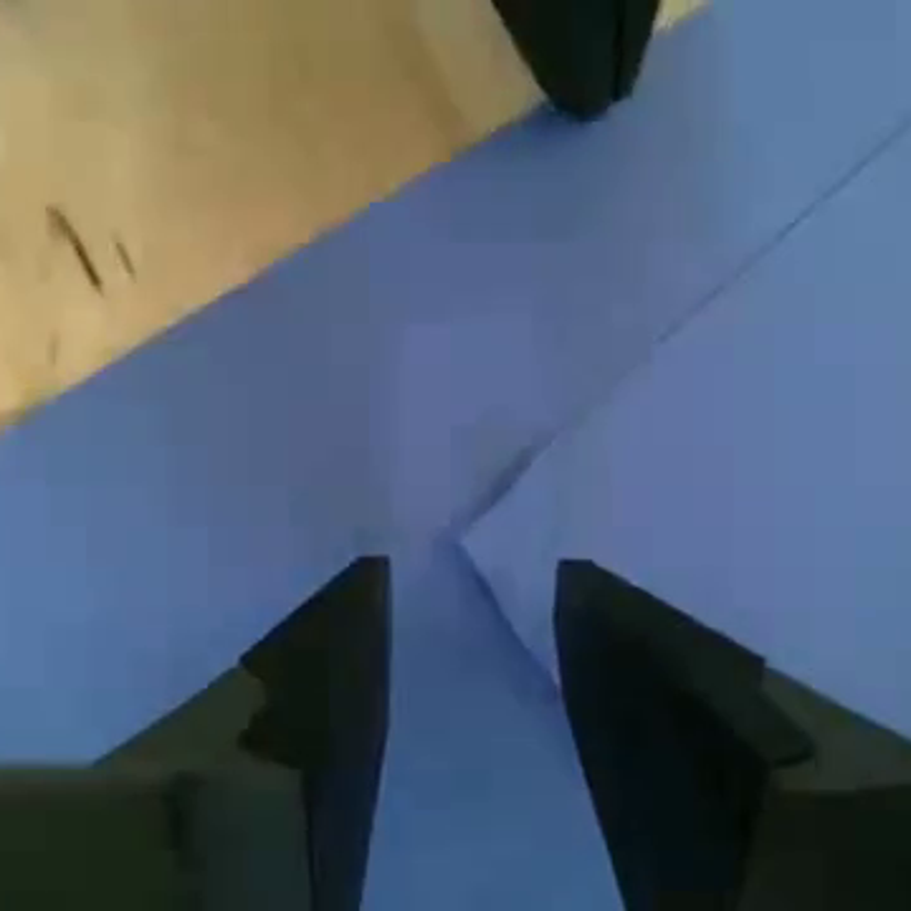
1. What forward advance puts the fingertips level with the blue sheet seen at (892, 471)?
2.7cm
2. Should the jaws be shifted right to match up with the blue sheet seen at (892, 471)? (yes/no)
yes
